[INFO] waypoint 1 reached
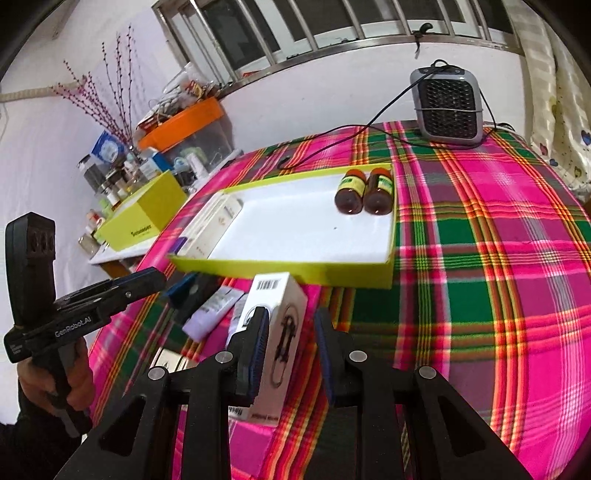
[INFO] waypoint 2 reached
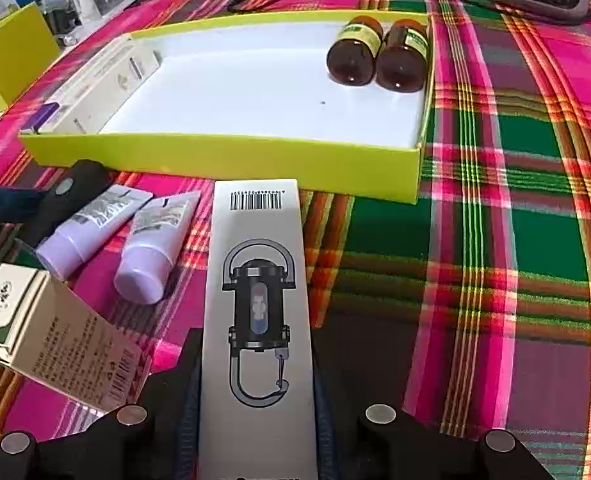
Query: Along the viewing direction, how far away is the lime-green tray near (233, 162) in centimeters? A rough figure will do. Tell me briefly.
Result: About 19 centimetres.
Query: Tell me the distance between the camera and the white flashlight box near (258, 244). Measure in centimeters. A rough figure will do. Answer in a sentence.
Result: Its depth is about 12 centimetres.
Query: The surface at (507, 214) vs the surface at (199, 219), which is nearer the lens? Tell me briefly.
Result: The surface at (507, 214).
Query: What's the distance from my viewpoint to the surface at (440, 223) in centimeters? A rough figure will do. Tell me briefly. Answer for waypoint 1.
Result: 19 centimetres or so.
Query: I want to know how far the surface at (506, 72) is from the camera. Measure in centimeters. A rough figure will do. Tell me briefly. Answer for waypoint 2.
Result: Close to 23 centimetres.
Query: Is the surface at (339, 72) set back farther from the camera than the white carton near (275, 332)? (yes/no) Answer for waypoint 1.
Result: Yes.
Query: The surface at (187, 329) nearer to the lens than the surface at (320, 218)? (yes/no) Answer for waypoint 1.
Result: Yes.
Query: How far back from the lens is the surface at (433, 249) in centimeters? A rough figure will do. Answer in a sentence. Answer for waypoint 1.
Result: The depth is 18 centimetres.
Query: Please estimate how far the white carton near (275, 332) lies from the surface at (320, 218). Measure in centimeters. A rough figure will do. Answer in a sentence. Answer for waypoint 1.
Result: I'd say 16 centimetres.
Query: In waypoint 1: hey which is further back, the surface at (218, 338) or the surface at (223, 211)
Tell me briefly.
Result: Looks like the surface at (223, 211).
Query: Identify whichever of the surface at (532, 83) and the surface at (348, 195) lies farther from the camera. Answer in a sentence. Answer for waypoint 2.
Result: I think the surface at (532, 83).
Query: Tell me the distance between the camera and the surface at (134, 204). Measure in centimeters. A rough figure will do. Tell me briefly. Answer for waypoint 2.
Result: Estimated at 20 centimetres.
